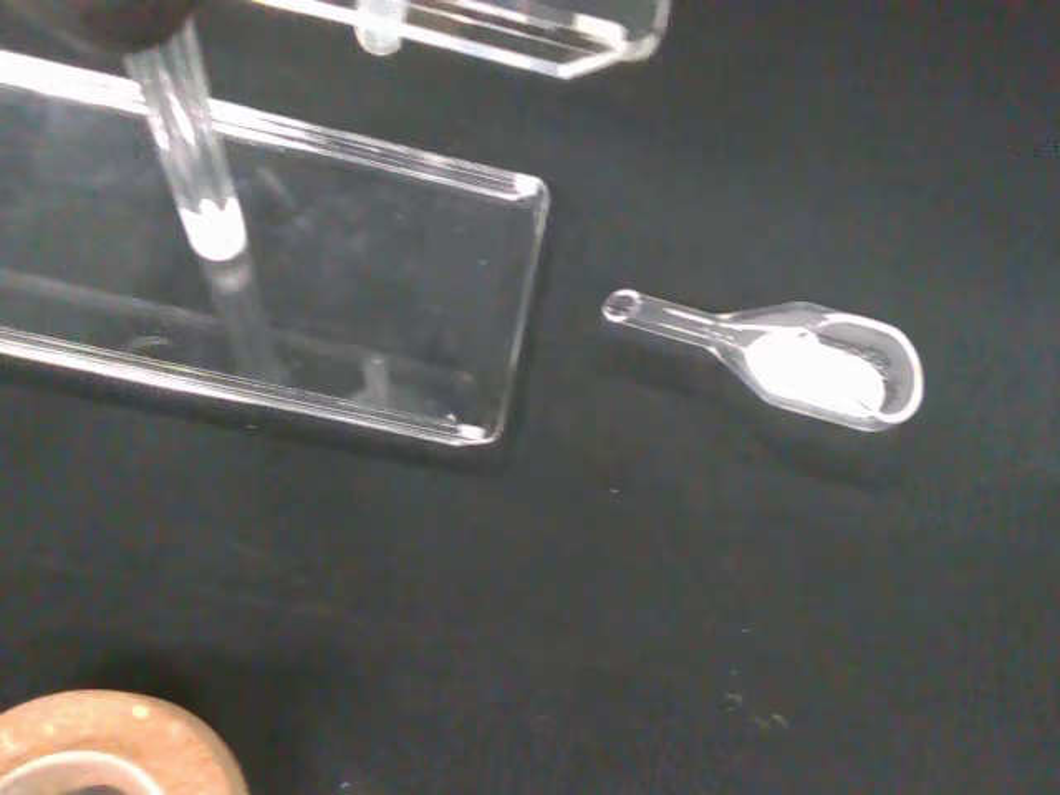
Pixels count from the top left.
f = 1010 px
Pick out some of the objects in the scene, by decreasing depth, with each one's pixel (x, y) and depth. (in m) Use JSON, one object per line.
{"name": "clear glass weighing funnel", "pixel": [858, 373], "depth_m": 0.338}
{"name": "white powder", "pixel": [795, 365], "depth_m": 0.335}
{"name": "clear rectangular tray", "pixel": [396, 282], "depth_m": 0.331}
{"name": "white powder", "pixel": [214, 232], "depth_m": 0.304}
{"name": "tan tape roll", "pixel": [65, 742], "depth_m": 0.252}

